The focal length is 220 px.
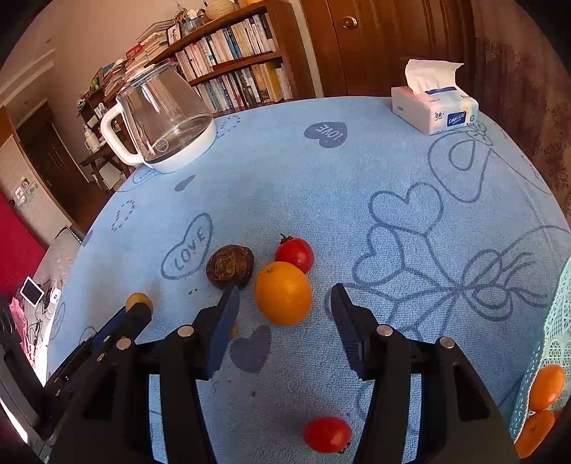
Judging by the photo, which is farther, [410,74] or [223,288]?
[410,74]

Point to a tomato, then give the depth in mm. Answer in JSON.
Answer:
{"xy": [295, 253], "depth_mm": 156}

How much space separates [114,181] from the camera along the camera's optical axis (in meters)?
2.161

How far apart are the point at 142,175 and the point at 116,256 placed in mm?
197

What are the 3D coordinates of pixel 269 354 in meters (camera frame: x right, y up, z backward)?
(-0.010, -0.084, -0.136)

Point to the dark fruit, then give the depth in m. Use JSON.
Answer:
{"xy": [230, 266], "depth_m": 0.165}

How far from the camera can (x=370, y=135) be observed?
0.254 meters

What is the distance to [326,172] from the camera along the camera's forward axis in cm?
22.8

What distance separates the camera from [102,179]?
2.022 metres

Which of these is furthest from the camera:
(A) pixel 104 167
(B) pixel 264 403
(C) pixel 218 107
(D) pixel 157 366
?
(A) pixel 104 167

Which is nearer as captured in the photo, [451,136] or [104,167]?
[451,136]

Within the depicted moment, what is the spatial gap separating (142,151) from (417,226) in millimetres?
432

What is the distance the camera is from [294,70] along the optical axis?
0.770 meters

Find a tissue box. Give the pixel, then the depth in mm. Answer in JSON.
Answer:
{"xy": [433, 107], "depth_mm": 199}

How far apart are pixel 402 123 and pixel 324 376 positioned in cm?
32.8

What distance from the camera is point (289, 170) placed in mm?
247

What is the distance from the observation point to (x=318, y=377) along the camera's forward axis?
11.9 cm

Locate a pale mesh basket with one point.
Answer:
[557, 342]

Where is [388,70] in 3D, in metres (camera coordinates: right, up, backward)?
(0.498, 0.774, -0.738)

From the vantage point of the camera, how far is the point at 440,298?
0.402ft

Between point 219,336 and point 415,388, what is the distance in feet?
0.407
